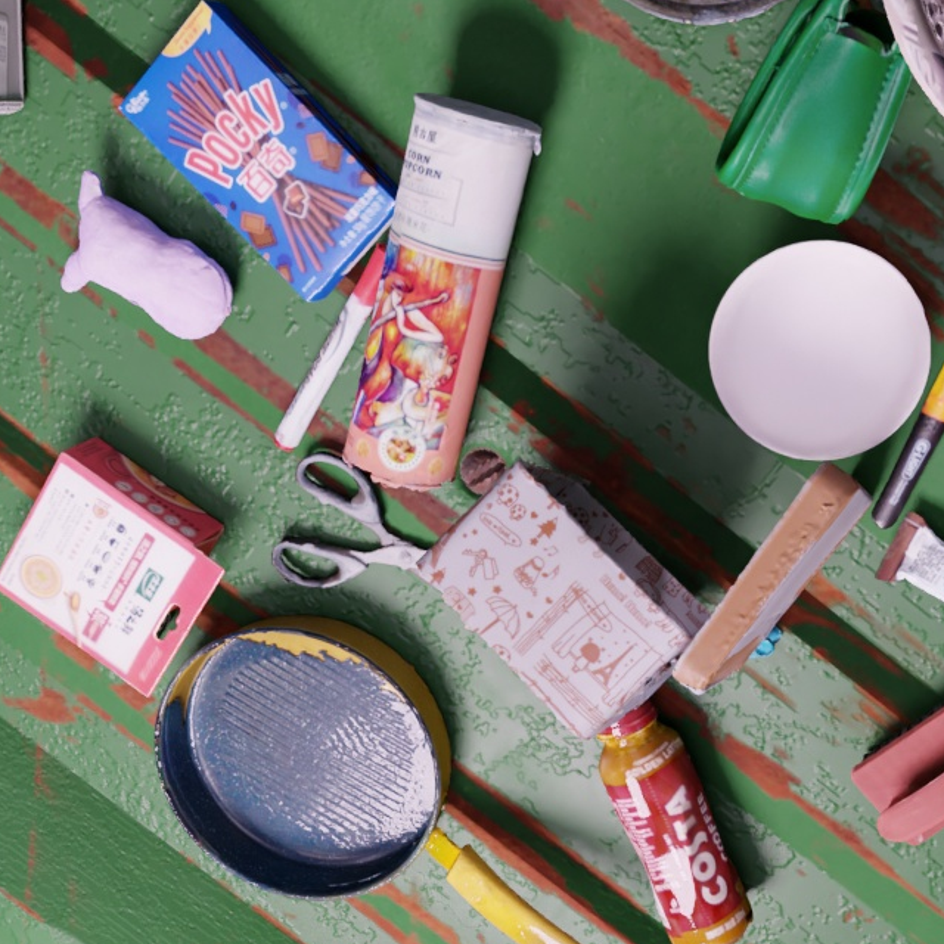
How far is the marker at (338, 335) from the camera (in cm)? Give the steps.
Opposite edges: (385, 253), (280, 449)
True span across the line of sight: about 13.5 cm
Span in the image = sqrt((385 - 280)^2 + (449 - 253)^2) = 222 px
Focal length: about 1350 px
Distance = focal length * true span / span in the image = 1350 * 13.5 / 222 = 82.1 cm
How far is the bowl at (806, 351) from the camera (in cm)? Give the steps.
Opposite edges: (707, 351), (931, 351)
True span across the line of sight: about 12.4 cm
Span in the image = 931 - 707 = 224 px
Distance = focal length * true span / span in the image = 1350 * 12.4 / 224 = 74.7 cm
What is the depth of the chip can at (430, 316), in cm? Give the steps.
Opposite edges: (480, 105), (402, 488)
True span across the line of sight: about 22.4 cm
Span in the image = sqrt((480 - 402)^2 + (488 - 105)^2) = 391 px
Distance = focal length * true span / span in the image = 1350 * 22.4 / 391 = 77.3 cm
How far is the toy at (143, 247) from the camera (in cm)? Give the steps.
Opposite edges: (77, 202), (231, 312)
True span across the line of sight: about 11.4 cm
Span in the image = sqrt((231 - 77)^2 + (312 - 202)^2) = 189 px
Distance = focal length * true span / span in the image = 1350 * 11.4 / 189 = 81.4 cm
